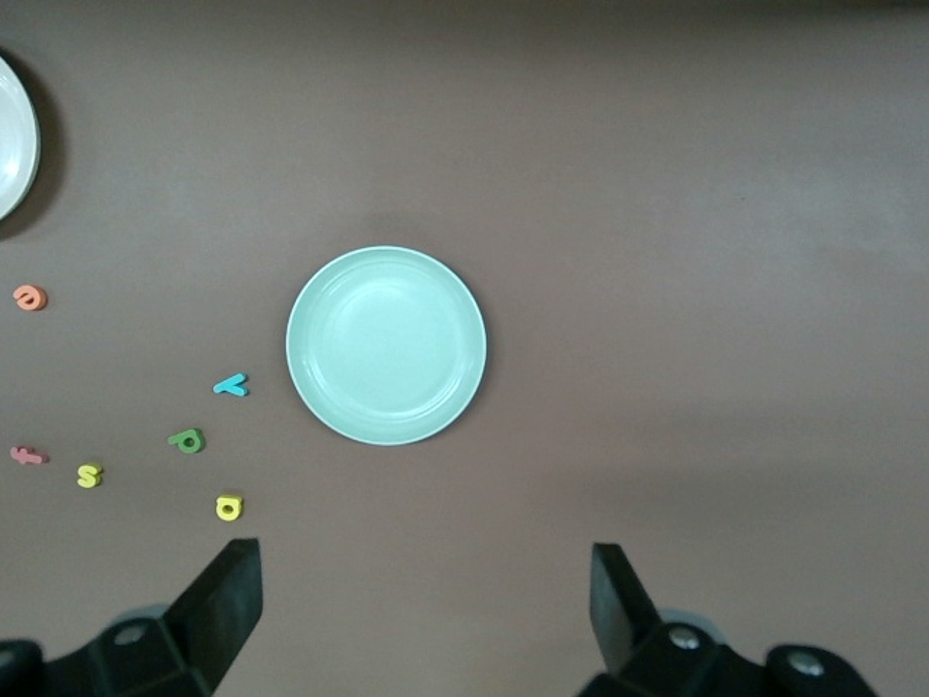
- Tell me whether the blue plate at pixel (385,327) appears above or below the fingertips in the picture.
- Above
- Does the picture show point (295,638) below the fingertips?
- Yes
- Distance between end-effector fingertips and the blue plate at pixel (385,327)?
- Roughly 0.422 m
